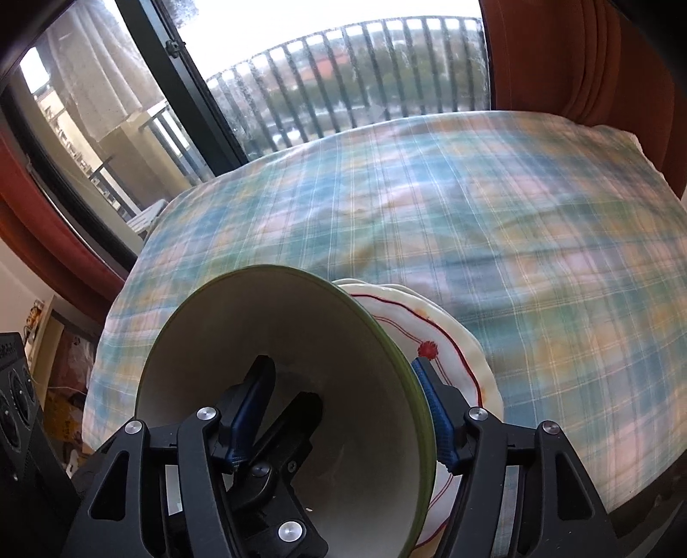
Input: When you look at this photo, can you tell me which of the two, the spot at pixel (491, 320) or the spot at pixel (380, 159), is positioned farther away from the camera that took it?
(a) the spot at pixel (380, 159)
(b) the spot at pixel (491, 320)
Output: a
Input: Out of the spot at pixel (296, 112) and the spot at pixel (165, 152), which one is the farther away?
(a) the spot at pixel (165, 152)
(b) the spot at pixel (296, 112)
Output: a
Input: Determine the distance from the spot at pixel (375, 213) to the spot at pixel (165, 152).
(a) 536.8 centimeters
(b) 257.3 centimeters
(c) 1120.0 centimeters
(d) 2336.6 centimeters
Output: b
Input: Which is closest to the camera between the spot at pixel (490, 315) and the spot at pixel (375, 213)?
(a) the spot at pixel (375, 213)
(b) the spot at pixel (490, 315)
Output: b
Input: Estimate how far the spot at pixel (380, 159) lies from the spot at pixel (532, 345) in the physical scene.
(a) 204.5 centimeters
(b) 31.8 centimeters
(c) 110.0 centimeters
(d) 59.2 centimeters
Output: b
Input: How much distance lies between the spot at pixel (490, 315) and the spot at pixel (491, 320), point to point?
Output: 0.5 centimeters
